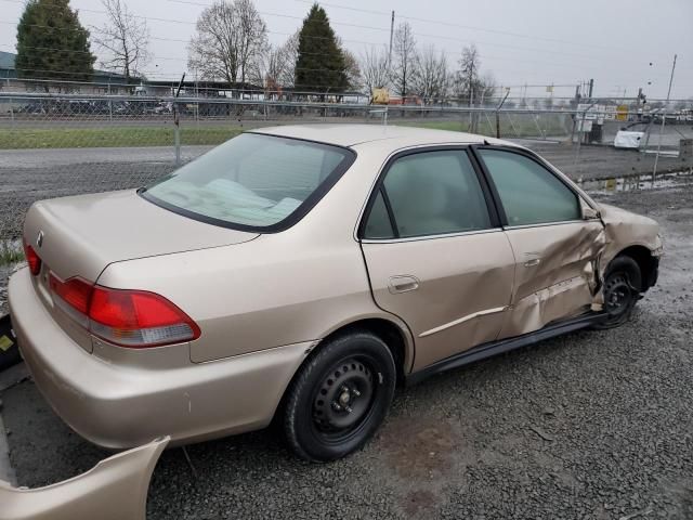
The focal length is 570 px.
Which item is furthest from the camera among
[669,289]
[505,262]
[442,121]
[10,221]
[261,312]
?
[442,121]

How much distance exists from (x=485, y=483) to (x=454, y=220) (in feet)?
4.54

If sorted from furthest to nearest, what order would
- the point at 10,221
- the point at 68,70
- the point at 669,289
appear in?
the point at 68,70 → the point at 10,221 → the point at 669,289

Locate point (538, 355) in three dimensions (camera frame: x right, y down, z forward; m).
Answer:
(1.41, 0.70, 4.14)

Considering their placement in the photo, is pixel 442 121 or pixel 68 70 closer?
pixel 442 121

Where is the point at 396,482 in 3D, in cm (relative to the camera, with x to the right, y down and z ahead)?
(24, 107, 271)

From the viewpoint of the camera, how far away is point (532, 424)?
3.27 metres

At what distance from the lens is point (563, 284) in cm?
385

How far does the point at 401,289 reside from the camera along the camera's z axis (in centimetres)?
278

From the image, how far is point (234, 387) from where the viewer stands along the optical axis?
2.29 meters

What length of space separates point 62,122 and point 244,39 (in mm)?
35246

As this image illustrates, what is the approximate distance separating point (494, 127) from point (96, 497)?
19884mm

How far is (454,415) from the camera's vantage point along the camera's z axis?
3311mm

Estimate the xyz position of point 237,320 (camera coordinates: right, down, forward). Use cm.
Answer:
(-43, 24, 225)

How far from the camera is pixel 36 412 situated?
3088mm

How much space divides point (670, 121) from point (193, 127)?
66.2 ft

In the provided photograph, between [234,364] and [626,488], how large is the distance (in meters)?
1.99

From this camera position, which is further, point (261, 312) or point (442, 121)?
point (442, 121)

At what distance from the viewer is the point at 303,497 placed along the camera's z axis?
2.59 metres

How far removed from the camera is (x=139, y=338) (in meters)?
2.10

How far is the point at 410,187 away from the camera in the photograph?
306 centimetres

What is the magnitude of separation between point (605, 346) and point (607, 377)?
549 mm

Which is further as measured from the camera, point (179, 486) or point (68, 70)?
point (68, 70)
